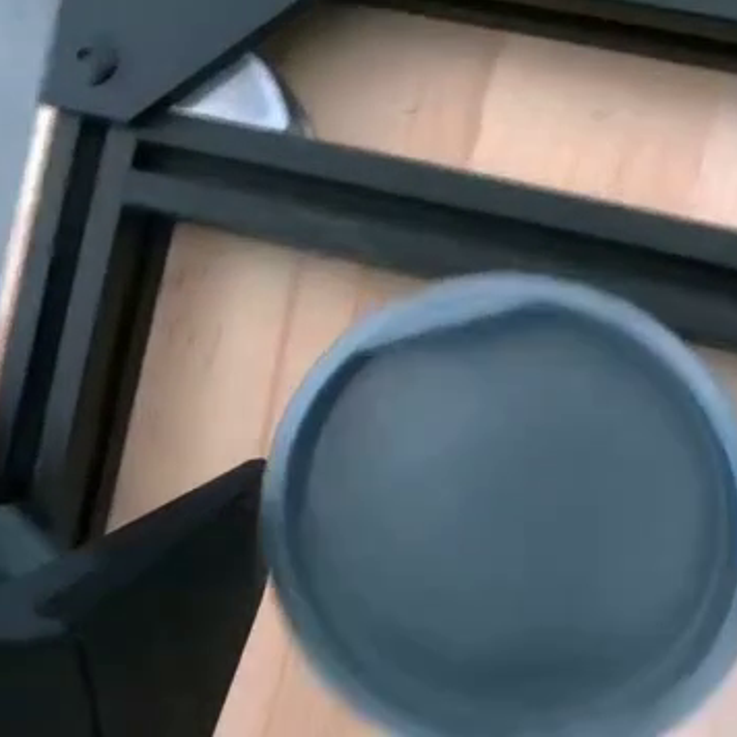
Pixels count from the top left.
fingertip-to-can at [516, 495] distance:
9 mm.
